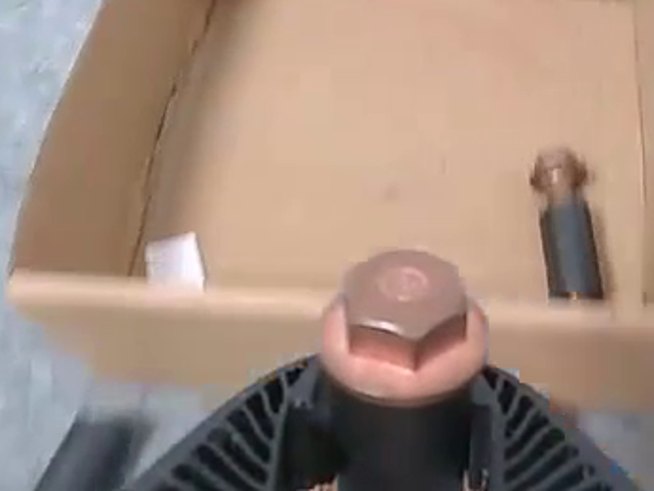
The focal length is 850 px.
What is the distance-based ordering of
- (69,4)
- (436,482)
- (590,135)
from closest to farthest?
(436,482), (590,135), (69,4)

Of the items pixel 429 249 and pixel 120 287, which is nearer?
pixel 120 287

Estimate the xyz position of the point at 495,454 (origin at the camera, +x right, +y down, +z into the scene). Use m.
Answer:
(0.021, 0.026, 0.106)

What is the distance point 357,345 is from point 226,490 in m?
0.024

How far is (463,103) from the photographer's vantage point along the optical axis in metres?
0.328

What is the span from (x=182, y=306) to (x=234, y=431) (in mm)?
124

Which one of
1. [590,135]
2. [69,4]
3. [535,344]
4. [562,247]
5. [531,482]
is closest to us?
[531,482]

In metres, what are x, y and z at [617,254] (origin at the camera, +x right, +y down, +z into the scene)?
(0.100, 0.003, 0.285)

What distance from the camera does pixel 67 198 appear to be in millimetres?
278

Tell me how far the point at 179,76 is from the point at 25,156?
0.069 metres

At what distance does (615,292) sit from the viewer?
278 mm

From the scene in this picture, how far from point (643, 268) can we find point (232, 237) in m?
0.147

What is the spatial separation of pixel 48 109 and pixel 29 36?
0.045 metres

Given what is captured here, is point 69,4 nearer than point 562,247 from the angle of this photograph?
No

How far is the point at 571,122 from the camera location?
31.4 cm

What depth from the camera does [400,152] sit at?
0.323 metres

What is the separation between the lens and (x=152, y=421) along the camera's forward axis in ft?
0.958

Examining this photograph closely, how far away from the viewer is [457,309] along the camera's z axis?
0.361 ft

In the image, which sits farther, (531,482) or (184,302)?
(184,302)

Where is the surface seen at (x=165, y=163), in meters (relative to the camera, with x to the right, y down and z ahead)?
(-0.060, -0.031, 0.334)

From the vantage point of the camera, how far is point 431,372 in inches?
4.34

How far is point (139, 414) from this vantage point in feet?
0.966

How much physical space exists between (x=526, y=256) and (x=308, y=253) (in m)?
0.078
